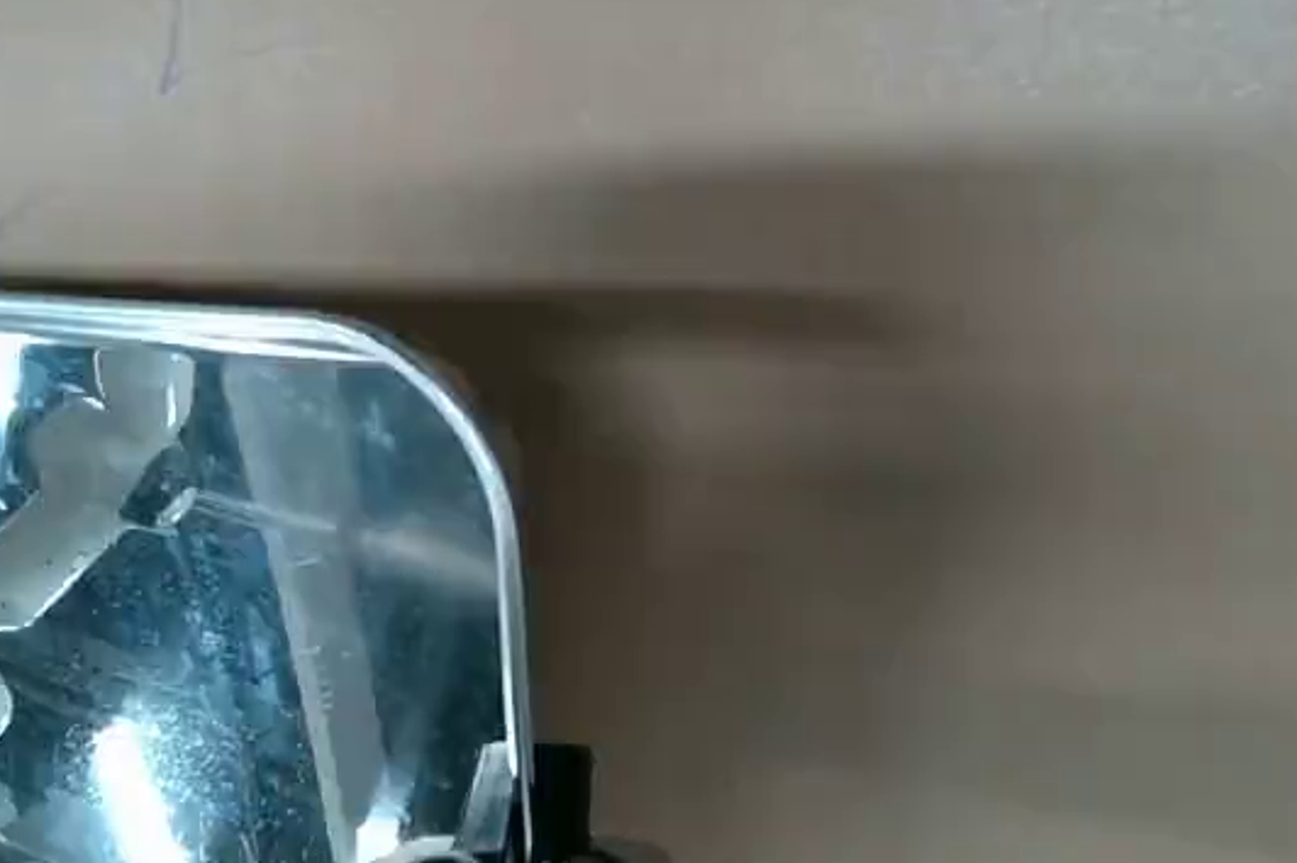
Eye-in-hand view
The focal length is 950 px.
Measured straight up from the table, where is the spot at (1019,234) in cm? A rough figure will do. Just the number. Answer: 0
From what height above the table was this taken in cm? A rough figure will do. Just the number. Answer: 16
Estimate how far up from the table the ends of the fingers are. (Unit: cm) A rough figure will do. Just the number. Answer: 5
